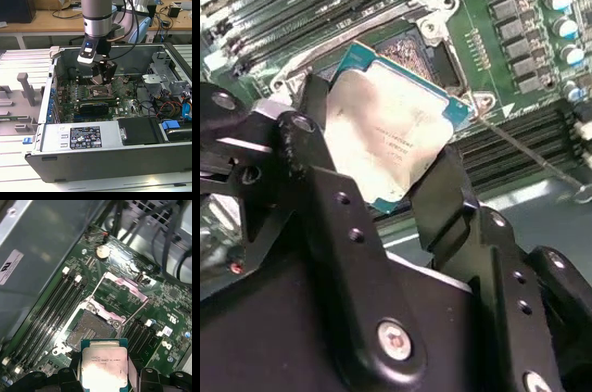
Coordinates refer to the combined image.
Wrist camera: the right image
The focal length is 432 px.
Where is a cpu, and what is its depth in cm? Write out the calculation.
Location: (393, 121)
Edge pixels: (327, 101), (432, 161)
Apparent span = sqrt((432 - 327)**2 + (161 - 101)**2) = 121 px
Real span ~ 4.2 cm
Depth = focal length * real span / apparent span = 432 * 4.2 / 121 = 15.0 cm
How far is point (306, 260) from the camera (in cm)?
7.9
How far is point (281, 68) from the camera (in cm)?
22.3
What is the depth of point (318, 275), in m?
0.076
